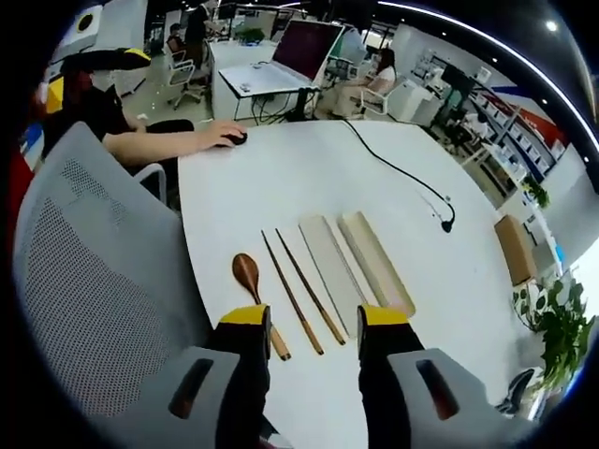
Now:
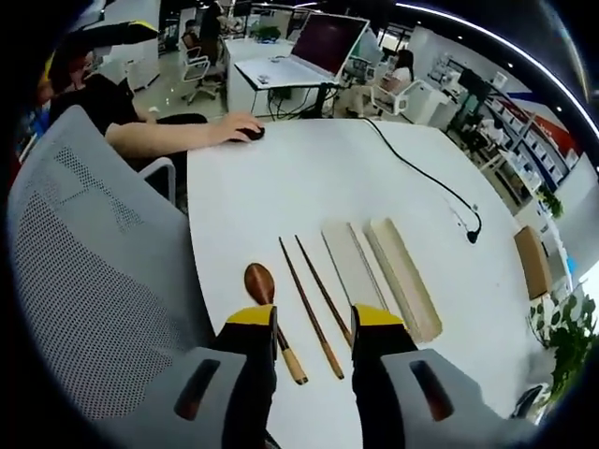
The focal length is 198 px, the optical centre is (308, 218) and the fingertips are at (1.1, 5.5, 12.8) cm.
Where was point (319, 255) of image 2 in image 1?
[297, 245]
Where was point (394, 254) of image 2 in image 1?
[366, 244]
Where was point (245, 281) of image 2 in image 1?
[233, 269]
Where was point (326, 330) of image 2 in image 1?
[305, 310]
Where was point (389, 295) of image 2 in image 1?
[363, 281]
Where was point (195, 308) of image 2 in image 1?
[190, 300]
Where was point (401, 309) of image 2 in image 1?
[375, 293]
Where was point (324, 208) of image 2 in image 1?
[301, 204]
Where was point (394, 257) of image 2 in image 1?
[366, 247]
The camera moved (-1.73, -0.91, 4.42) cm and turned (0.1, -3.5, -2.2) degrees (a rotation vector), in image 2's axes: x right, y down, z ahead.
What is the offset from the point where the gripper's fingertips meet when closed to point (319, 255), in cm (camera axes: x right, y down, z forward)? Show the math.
Same point in image 1: (297, 245)
Lens distortion: small
With the camera's turn undone = (297, 245) rotated by (-0.1, 3.5, 2.2) degrees = (308, 245)
Disparity in x = 308 - 319 = -11 px
Pixels from centre = 308 - 308 = 0 px
Depth = (focal length * move right - pixels from centre * move ahead) / disparity = (198 * (-1.73) - 0 * 4.42) / (-11) = (-342.54 - 0) / (-11) = -342.54 / (-11) = 31.1 cm
Right of the camera ~ 1.7 cm
Down from the camera ~ 6.0 cm
From the fingertips = (right, down, depth) - fingertips = (1.7, 6.0, 31.1) - (1.1, 5.5, 12.8) = (0.6, 0.5, 18.3) cm
If I closed now, would that point be between the fingertips? no
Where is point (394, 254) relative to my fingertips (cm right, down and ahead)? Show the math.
Same point in image 1: (366, 244)
Lens distortion: too large to triangulate
Depth by eye ~ 31.9 cm
Right of the camera ~ 14.9 cm
Down from the camera ~ 6.4 cm
From the fingertips = (right, down, depth) - fingertips = (14.9, 6.4, 31.9) - (1.1, 5.5, 12.8) = (13.8, 0.9, 19.1) cm
If I closed now, would that point be between the fingertips? no
